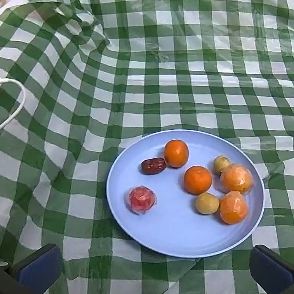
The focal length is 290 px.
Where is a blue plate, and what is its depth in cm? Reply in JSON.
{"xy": [166, 240], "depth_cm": 32.7}
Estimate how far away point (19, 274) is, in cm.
9.5
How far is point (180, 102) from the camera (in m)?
0.487
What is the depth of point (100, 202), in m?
0.356
